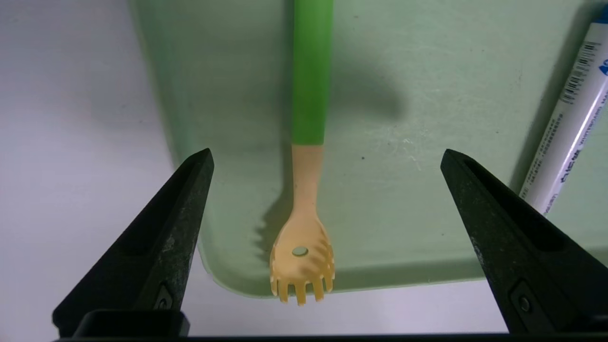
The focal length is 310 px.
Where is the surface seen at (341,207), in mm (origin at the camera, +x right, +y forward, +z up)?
(23, 170, -21)

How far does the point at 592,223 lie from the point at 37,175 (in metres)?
0.316

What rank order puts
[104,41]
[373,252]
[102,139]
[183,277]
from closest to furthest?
1. [183,277]
2. [104,41]
3. [102,139]
4. [373,252]

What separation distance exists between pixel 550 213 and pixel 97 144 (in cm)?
25.4

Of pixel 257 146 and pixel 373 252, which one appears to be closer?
pixel 257 146

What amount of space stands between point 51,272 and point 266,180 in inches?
5.79

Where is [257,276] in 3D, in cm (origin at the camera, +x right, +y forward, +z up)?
(-2.7, 19.1, -6.7)

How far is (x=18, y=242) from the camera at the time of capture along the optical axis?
171 mm

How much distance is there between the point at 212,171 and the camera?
0.398 feet

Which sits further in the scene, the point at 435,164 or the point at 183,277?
the point at 435,164

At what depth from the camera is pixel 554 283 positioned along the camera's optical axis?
0.066 meters

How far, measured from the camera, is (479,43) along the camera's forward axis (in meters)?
0.131

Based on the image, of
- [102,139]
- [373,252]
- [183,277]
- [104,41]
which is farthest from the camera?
[373,252]

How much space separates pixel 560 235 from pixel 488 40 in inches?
3.59

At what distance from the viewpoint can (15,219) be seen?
0.163 meters

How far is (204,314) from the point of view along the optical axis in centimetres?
21.2

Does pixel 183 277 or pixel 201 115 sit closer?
pixel 183 277

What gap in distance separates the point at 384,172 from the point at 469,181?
0.201 feet

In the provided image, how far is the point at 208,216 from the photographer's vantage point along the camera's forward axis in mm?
165

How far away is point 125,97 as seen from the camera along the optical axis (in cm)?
13.4

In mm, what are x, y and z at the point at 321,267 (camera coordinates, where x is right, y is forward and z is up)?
(11, 172, -56)

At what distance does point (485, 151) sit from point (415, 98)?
51 millimetres

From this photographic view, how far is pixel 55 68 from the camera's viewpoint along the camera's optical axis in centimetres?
12.6
